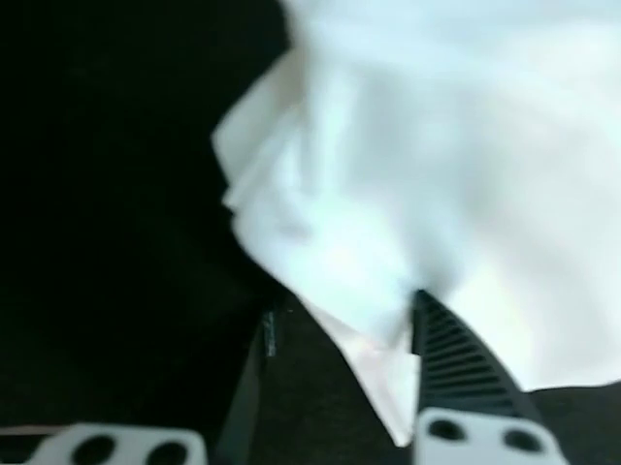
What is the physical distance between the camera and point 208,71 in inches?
3.52

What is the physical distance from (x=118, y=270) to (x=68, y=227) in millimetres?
16

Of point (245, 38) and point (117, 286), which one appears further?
point (117, 286)

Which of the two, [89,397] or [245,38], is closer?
[245,38]

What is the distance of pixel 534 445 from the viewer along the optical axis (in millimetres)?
72

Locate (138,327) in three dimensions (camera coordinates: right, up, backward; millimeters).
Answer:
(-53, -28, -128)

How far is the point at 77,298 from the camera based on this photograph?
124 millimetres

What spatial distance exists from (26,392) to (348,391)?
0.108 m

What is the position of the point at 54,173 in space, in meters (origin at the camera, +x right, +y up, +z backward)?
(-0.062, 0.014, -0.104)

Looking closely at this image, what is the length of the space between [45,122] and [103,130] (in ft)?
0.043

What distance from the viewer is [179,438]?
0.238 feet

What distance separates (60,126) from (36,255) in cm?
4.0

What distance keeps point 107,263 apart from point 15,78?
0.157ft

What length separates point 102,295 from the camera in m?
0.123

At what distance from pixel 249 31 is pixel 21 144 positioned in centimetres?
6.0

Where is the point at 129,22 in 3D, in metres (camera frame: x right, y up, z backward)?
(-0.037, 0.041, -0.085)

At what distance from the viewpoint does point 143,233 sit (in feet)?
0.363

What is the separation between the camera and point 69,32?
0.087 metres

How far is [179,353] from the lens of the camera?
131 mm

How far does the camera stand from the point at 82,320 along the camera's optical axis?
12.8 cm
